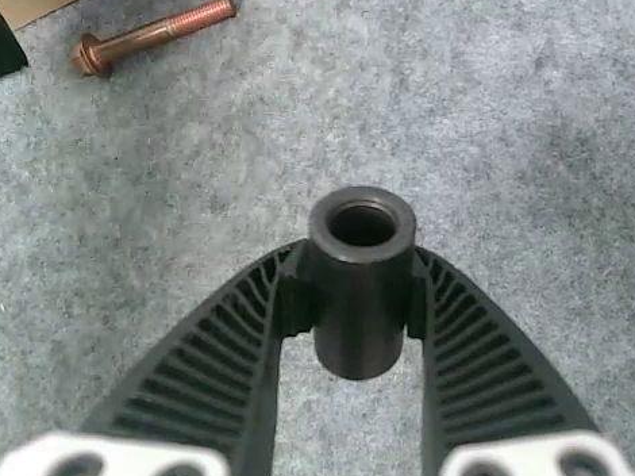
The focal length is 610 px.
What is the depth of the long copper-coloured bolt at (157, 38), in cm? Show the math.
True size: about 6.4 cm
Opposite edges: (71, 61), (214, 24)
Apparent size = sqrt((214 - 71)^2 + (61 - 24)^2) = 148 px
Distance from the camera = focal length * true size / apparent size = 610 * 6.4 / 148 = 26.4 cm
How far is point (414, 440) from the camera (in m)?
0.200
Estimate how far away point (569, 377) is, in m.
0.193
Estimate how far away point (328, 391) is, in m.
0.212
